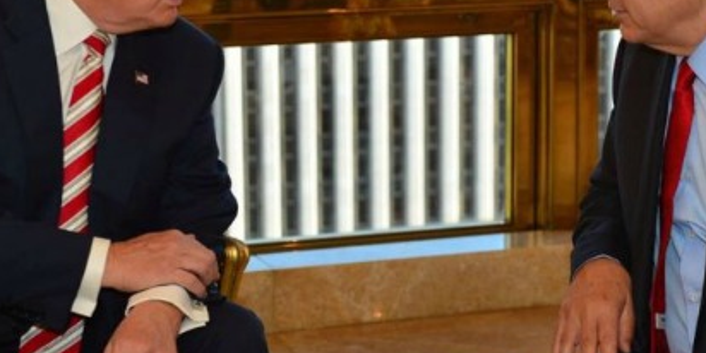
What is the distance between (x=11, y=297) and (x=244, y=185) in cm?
226

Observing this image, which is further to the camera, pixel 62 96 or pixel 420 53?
pixel 420 53

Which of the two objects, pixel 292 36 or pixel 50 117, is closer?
pixel 50 117

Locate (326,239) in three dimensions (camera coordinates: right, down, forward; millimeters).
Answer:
(-75, 177, 5083)

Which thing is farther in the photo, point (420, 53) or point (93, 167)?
point (420, 53)

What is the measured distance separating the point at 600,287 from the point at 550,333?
203cm

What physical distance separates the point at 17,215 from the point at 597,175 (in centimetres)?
96

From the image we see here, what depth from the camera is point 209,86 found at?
10.0 ft

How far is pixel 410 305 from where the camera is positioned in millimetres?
4965

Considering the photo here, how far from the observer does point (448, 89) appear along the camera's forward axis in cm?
511

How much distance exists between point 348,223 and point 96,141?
7.47 ft

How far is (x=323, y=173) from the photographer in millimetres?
5080

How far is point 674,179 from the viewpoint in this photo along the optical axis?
2735mm

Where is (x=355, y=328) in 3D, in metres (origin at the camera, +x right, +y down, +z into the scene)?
(0.01, 0.41, 4.89)

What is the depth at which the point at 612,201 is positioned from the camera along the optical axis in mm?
2978

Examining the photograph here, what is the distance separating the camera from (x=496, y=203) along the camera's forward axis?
5222mm

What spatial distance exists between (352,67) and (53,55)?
2209 millimetres

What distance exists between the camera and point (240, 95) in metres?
4.95

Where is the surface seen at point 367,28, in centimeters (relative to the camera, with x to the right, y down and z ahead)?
(4, -41, 493)

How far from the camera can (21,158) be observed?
284 centimetres

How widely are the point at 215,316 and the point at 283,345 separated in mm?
1869
